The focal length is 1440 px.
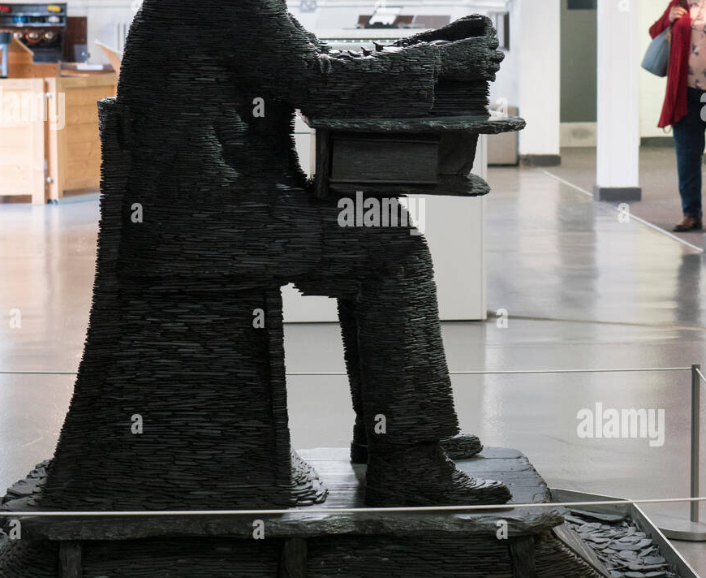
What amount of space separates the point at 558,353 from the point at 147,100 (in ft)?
12.6

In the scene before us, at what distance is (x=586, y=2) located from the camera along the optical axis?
1887 centimetres

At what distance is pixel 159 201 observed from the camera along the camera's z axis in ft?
10.9

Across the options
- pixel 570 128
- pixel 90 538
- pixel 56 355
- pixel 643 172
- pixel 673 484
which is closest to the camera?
pixel 90 538

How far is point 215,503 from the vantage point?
11.0 feet

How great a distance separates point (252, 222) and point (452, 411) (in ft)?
2.16

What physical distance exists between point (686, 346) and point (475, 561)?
12.4ft

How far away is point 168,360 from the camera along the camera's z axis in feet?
11.0

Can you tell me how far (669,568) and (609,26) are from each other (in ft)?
29.6

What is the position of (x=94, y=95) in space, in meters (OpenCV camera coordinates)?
(-2.33, -1.75, 13.04)

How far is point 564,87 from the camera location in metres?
18.7

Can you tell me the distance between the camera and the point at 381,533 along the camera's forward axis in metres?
3.27

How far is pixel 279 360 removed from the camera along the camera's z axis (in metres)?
3.36

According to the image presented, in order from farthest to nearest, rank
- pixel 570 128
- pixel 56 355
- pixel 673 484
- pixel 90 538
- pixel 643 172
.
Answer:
1. pixel 570 128
2. pixel 643 172
3. pixel 56 355
4. pixel 673 484
5. pixel 90 538

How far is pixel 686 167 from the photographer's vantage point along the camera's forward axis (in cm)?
1065

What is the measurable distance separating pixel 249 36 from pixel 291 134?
0.35m

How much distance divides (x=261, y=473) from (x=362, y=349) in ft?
1.22

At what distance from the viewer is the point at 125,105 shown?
10.9 feet

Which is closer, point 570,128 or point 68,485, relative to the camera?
point 68,485

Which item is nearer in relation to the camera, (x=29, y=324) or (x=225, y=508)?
(x=225, y=508)

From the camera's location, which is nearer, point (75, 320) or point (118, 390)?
point (118, 390)

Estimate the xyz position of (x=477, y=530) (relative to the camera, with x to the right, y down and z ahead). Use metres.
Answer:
(0.28, 0.54, 3.27)

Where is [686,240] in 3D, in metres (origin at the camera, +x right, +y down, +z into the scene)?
(2.38, -0.34, 10.27)
